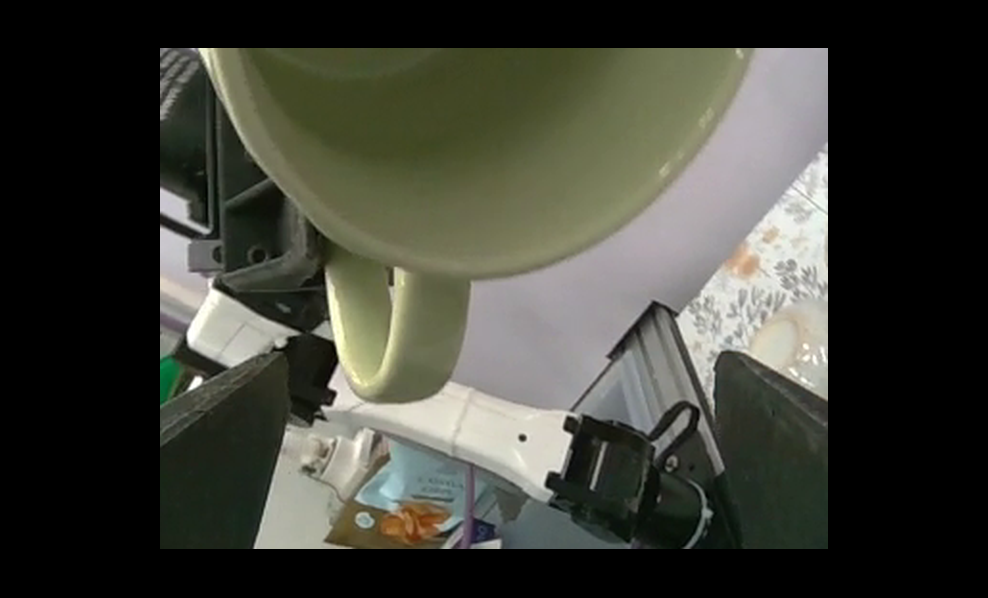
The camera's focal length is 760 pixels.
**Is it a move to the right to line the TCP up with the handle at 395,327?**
No.

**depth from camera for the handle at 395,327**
Approximately 133 mm.

